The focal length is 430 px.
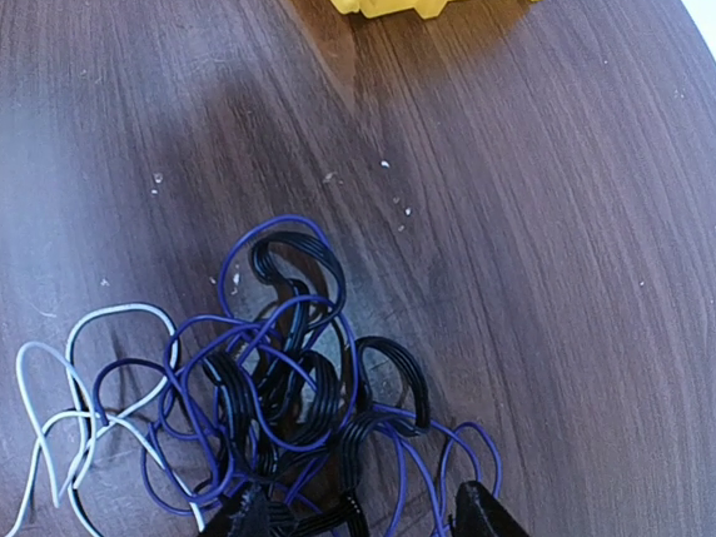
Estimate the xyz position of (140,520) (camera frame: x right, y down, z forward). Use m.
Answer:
(-0.081, 0.093, 0.124)

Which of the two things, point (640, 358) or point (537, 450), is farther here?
point (640, 358)

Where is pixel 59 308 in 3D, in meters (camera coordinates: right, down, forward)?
(-0.109, 0.014, 0.129)

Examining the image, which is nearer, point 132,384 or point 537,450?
point 132,384

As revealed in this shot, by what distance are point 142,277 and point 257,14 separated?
12.7 cm

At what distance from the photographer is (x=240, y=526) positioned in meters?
0.071

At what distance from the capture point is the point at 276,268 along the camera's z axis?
0.153 metres

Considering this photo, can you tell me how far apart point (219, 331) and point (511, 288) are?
0.122 meters

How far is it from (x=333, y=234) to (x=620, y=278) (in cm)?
15.7

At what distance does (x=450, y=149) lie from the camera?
0.181m

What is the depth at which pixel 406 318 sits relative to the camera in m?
0.164

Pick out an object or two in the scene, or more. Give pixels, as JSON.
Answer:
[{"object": "white cord", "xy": [117, 311]}]

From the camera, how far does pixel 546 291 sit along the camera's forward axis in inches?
7.24

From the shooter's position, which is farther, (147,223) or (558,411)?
(558,411)

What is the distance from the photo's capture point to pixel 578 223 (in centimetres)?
19.6

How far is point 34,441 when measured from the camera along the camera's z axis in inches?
4.62

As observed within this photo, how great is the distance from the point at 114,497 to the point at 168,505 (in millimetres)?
21

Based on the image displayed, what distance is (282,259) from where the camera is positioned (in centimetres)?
15.4
